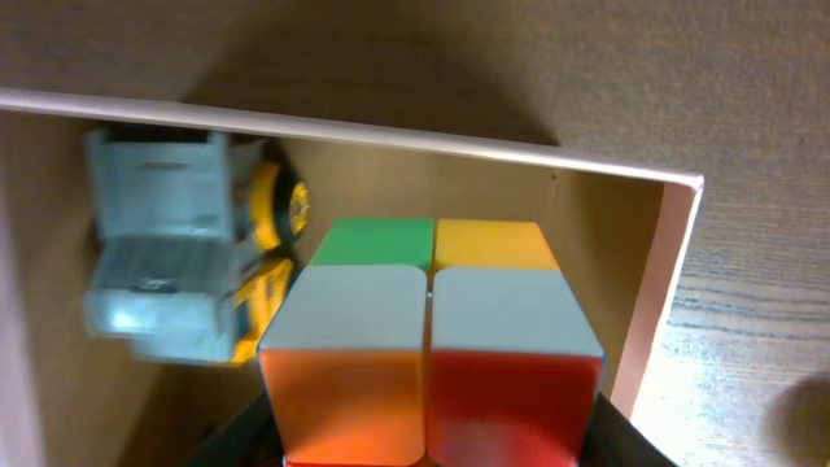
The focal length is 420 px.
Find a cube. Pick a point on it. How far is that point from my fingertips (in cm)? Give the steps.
Where the fingertips would meet: pixel (410, 386), depth ≈ 9.5 cm
Cube: pixel (516, 354), depth ≈ 6.0 cm
Ahead = object depth - fingertip depth = 6.0 - 9.5 = -3.5 cm
Right of the fingertips ≈ 1.5 cm
Down from the fingertips ≈ -1.7 cm
Straight-line distance = √(ahead² + right² + down²) = √((-3.5)² + 1.5² + (-1.7)²) = 4.2 cm
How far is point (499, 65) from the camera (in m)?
0.189
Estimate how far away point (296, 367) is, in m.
0.062
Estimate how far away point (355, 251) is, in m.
0.087
